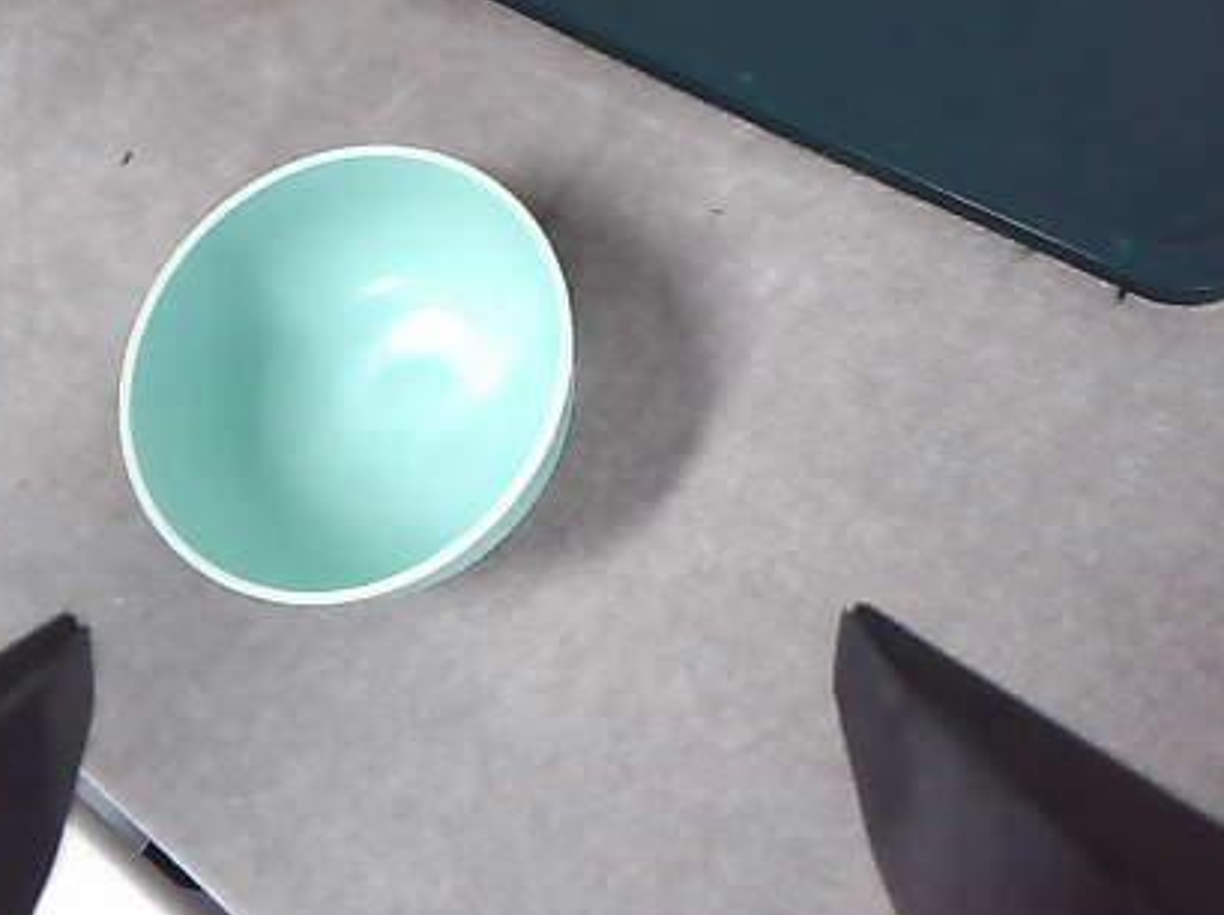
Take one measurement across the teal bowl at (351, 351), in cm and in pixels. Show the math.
Physical span ≈ 11.6 cm
Edge pixels: (347, 151), (347, 599)
Span in the image = 599 - 151 = 448 px
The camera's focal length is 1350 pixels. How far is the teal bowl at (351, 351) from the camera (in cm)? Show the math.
Distance = focal length × physical span / span in the image = 1350 × 11.6 / 448 = 35.0 cm
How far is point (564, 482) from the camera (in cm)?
36.2
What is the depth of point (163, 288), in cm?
35.2
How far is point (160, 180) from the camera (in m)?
0.442
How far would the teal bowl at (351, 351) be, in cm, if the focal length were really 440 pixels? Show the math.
Distance = focal length × physical span / span in the image = 440 × 11.6 / 448 = 11.4 cm
